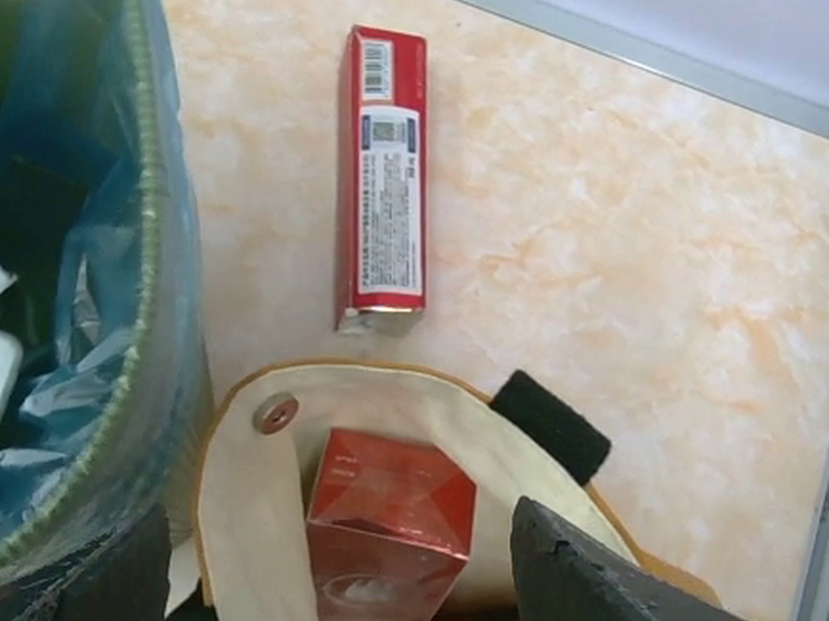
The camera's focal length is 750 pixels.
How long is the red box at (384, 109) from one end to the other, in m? around 0.187m
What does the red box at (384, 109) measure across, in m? I'd put it at 0.048m.
